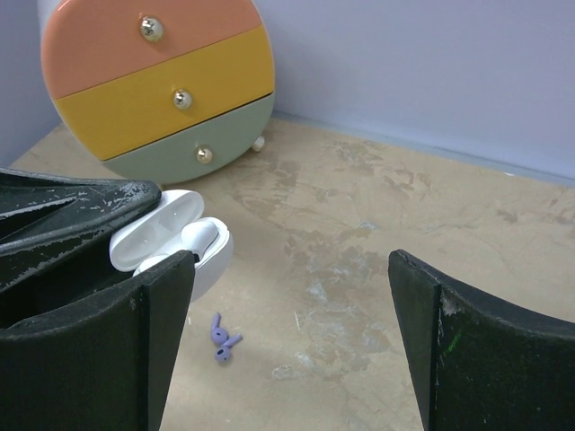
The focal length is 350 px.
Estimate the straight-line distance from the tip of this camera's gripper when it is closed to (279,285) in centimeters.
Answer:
24.3

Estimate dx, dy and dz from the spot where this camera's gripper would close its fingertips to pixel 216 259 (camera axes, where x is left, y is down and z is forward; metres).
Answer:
(0.034, 0.002, 0.011)

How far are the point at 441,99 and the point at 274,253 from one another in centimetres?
28.8

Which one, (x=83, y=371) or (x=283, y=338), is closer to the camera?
(x=83, y=371)

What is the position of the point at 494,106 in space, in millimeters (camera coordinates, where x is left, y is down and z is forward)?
(-243, -138, 422)

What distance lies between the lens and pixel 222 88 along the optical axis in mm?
392

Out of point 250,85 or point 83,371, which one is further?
point 250,85

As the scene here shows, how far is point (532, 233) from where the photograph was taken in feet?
1.282

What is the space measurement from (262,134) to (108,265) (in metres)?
0.407

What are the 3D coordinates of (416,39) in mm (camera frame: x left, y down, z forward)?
(-142, -209, 405)

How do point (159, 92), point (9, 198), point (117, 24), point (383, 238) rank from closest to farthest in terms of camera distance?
point (9, 198), point (117, 24), point (159, 92), point (383, 238)

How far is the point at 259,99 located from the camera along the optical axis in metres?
0.428

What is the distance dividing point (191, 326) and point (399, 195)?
0.941 feet

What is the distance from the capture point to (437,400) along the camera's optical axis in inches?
3.96

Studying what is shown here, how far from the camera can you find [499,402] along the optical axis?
0.235 ft

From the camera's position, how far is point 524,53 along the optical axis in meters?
0.366

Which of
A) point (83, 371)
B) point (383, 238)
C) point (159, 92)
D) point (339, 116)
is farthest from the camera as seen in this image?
point (339, 116)

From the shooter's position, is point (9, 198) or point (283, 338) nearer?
point (9, 198)

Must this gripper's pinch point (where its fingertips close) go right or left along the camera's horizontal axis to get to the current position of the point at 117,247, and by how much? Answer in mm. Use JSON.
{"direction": "left", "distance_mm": 71}

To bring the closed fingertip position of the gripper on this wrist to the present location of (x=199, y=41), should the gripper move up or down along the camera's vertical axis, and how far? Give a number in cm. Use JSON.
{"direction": "up", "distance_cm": 19.3}

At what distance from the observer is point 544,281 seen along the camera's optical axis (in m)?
0.357

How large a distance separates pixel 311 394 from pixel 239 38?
14.14 inches

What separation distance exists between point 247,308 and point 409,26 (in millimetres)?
362

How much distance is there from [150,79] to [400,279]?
0.326 meters

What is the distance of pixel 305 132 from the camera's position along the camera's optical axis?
0.525m

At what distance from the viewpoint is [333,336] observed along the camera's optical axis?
34.8 cm

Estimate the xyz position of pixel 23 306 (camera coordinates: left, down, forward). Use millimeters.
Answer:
(116, 37, 150)
